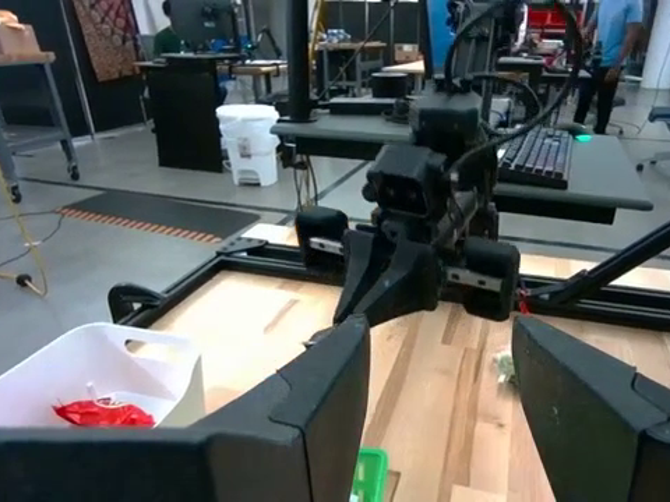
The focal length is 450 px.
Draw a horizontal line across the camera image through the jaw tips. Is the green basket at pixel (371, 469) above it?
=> No.
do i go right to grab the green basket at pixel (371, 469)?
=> No.
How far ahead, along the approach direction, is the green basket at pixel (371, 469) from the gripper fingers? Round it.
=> That'd be 16 centimetres.
